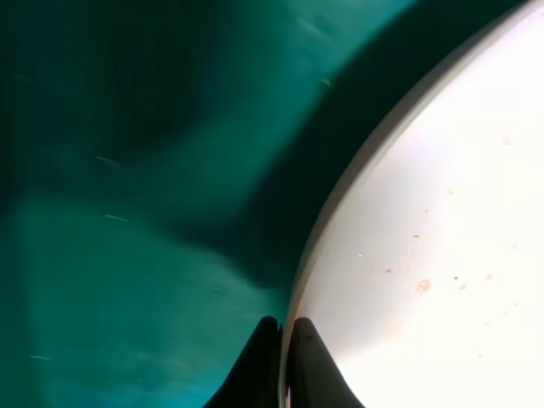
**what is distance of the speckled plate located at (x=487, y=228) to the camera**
0.091 m

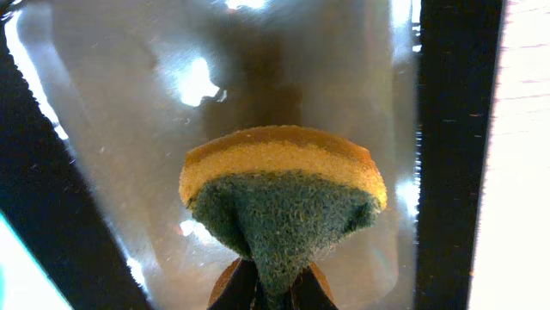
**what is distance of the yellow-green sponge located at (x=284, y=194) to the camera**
0.073 m

